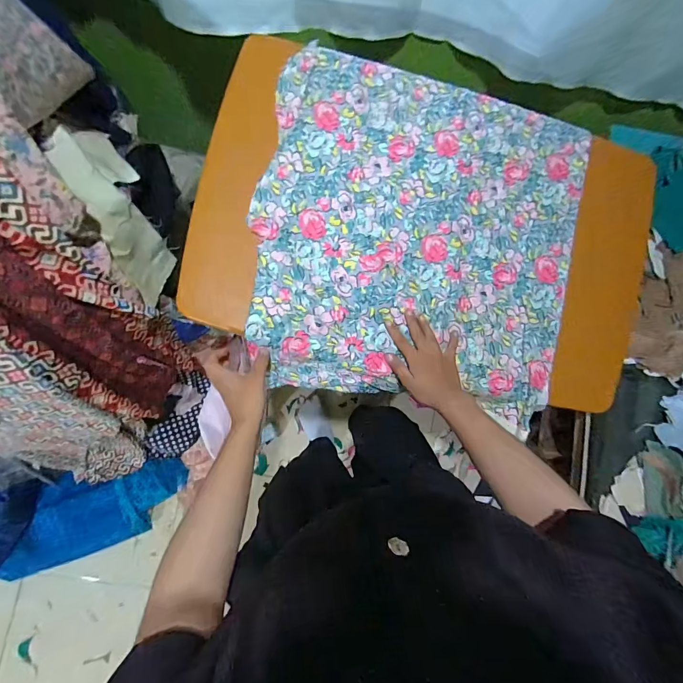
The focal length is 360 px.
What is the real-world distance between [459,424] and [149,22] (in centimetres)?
114.1

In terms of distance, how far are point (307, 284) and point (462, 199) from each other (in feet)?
0.953

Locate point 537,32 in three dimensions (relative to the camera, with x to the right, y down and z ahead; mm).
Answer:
(354, -558, 643)

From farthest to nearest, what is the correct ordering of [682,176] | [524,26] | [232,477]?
[682,176] > [524,26] > [232,477]

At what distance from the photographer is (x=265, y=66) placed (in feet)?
1.922

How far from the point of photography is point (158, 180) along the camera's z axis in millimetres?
699

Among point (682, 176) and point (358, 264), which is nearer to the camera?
point (358, 264)

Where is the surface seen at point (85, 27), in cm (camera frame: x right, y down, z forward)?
(-57.0, -69.7, 79.2)

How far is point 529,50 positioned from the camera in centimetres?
67.8

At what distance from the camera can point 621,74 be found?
707mm

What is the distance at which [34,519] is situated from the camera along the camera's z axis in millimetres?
1032

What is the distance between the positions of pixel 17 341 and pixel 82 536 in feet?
2.780

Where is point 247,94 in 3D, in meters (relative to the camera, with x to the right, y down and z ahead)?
(-0.151, -0.398, 0.573)

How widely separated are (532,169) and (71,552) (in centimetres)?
156.7

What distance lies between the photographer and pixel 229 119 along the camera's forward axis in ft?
1.851

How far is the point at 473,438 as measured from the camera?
46.0 cm

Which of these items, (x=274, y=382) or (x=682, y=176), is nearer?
(x=274, y=382)

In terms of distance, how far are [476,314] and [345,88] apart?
0.416 meters

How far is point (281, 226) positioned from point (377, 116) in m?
0.237

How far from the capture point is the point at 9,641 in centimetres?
107.3

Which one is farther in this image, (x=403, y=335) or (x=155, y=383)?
(x=155, y=383)

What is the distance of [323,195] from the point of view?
0.554 metres

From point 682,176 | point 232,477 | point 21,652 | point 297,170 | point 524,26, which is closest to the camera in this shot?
point 232,477
